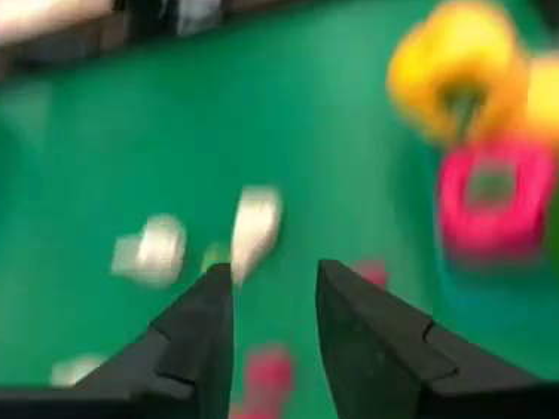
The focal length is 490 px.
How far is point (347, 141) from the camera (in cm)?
43.6
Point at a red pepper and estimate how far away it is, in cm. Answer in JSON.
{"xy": [497, 176], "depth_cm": 29.9}
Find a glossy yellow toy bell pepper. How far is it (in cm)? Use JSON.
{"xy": [458, 55], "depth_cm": 28.6}
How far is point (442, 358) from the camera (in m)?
0.06
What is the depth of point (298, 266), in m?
0.40
